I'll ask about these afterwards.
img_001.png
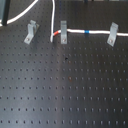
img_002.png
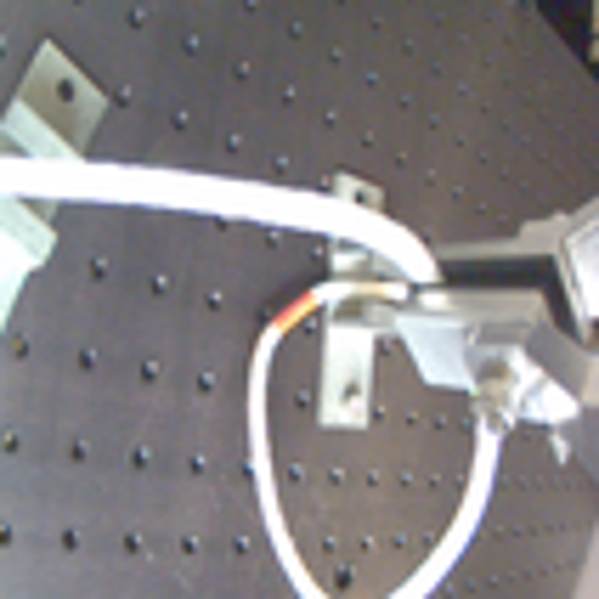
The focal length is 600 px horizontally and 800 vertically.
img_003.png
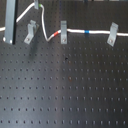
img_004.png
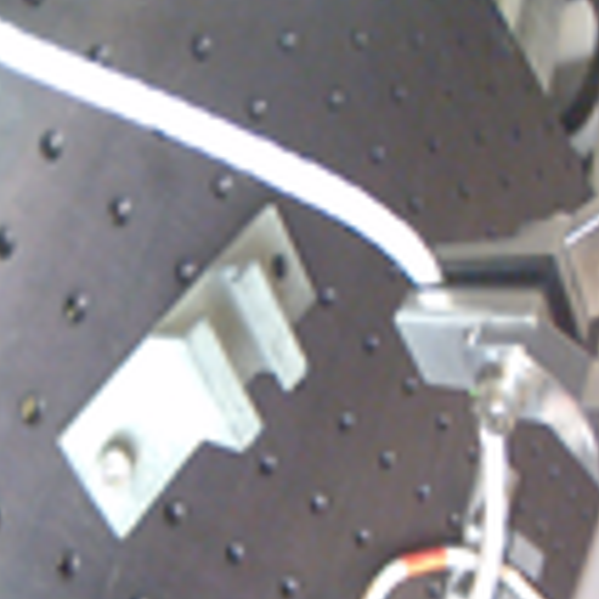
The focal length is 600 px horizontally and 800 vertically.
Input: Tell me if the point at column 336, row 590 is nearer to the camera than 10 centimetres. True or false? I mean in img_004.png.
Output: False.
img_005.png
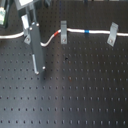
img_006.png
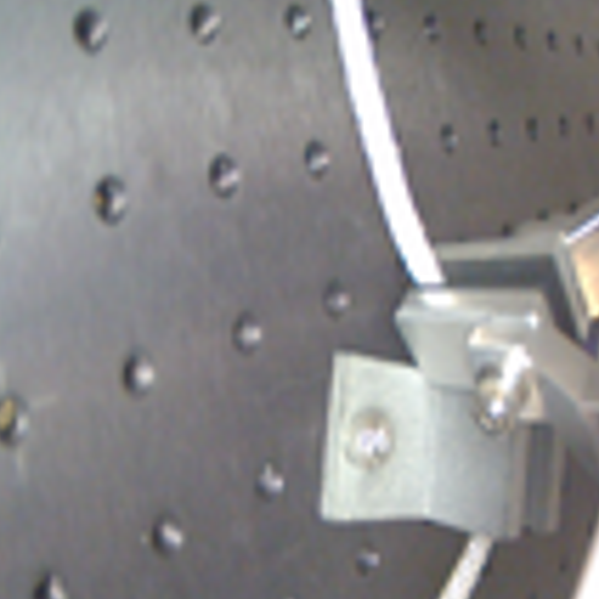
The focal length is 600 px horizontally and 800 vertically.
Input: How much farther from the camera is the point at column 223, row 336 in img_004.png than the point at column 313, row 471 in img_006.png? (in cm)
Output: 4.9
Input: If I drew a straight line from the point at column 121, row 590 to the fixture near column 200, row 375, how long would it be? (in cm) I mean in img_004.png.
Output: 5.7
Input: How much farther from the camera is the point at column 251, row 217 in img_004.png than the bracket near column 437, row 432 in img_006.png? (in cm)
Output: 4.3
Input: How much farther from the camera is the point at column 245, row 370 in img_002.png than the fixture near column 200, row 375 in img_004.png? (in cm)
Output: 9.4
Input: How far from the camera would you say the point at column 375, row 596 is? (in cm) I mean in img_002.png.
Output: 29.4
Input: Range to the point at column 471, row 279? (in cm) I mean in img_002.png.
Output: 13.9
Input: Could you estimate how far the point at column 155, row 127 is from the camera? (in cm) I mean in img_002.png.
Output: 22.2
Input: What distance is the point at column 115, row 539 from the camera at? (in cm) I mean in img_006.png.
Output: 10.5
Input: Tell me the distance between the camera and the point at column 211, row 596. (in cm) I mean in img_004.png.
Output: 18.2
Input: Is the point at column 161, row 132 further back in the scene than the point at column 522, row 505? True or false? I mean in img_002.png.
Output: False.
